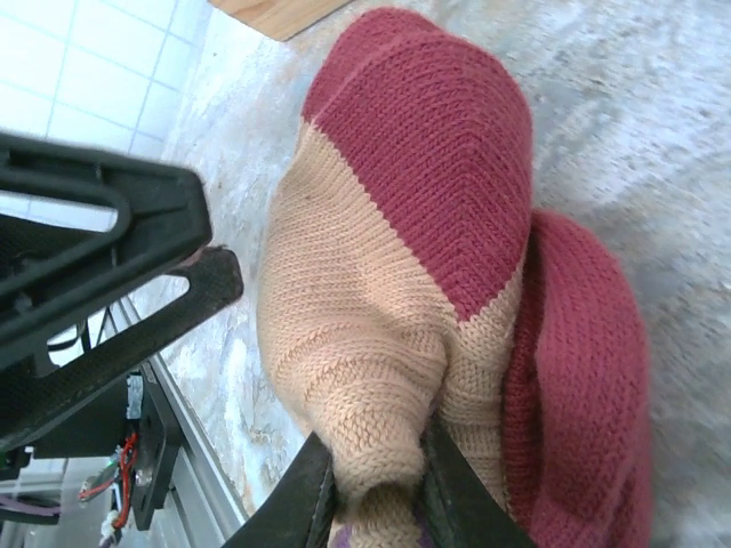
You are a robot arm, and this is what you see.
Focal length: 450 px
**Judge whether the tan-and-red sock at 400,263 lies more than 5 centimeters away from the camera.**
Yes.

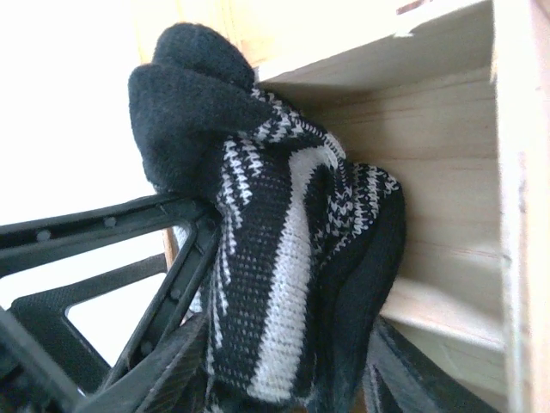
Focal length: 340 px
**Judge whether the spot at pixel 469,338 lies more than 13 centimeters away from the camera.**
No.

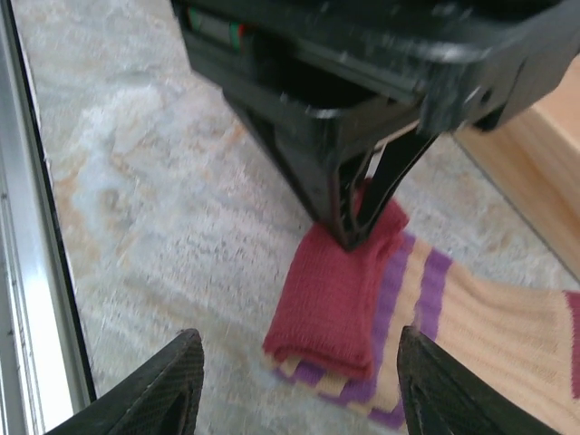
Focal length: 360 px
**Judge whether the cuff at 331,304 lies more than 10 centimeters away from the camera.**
Yes.

